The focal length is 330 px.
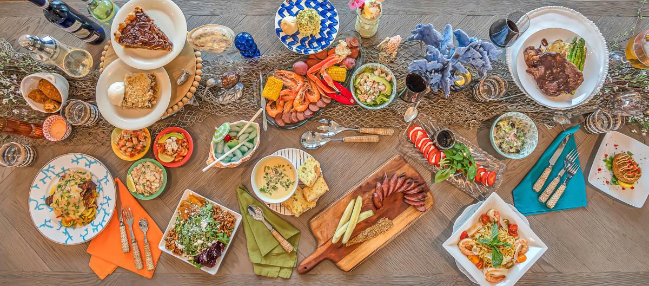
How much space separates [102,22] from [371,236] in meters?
2.22

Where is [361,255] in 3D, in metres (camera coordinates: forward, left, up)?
(2.11, -0.23, -0.71)

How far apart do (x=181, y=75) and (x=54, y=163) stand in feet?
3.41

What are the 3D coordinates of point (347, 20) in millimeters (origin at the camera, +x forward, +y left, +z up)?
(2309, -160, 847)

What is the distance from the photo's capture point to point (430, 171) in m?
2.21

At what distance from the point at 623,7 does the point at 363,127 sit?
2002mm

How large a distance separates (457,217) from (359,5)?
4.87 ft

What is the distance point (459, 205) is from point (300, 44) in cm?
148

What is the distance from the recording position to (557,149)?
219 centimetres

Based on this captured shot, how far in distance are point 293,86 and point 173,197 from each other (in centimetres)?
108

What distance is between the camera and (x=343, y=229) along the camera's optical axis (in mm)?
2070

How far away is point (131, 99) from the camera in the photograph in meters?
1.97

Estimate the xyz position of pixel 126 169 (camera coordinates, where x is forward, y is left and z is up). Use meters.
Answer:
(2.22, 1.32, -0.18)

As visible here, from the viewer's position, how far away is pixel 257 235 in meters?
2.10

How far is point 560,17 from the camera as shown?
213 cm

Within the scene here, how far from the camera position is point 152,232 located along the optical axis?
2158mm

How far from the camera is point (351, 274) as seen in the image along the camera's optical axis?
7.08 ft

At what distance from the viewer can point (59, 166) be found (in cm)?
216
